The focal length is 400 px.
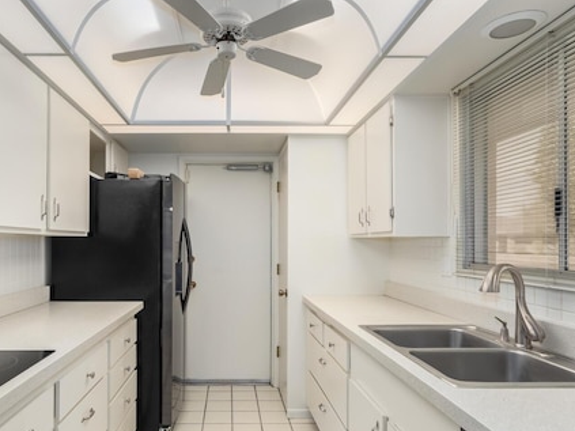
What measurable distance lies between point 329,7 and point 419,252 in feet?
5.39

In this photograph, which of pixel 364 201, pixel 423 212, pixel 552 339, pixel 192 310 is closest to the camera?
pixel 552 339

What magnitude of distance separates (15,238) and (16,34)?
1.08m

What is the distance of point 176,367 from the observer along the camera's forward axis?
105 inches

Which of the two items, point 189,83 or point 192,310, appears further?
point 192,310

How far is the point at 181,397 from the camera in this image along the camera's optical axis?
2.89 metres

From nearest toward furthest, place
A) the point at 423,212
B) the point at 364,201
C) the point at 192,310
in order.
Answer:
the point at 423,212, the point at 364,201, the point at 192,310

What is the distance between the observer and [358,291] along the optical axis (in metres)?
3.07

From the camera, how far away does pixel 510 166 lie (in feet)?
6.44

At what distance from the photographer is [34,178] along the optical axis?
5.70ft

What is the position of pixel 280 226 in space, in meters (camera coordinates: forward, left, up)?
(3.48, 0.07, -0.10)

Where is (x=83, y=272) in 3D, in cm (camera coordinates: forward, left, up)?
(242, 133, -37)

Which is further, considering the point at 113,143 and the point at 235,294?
the point at 235,294

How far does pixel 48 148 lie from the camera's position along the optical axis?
74.7 inches

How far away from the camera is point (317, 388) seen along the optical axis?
2.57 metres

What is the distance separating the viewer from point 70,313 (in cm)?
199

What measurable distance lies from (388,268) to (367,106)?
1.23 meters

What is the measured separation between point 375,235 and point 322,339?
719 millimetres

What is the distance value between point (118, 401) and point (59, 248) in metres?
1.07

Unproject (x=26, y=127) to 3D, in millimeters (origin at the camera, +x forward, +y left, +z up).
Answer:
(1678, 1180, 400)

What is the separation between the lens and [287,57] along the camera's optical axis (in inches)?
74.3

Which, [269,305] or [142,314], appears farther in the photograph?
[269,305]

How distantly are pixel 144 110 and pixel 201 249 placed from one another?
4.46 feet
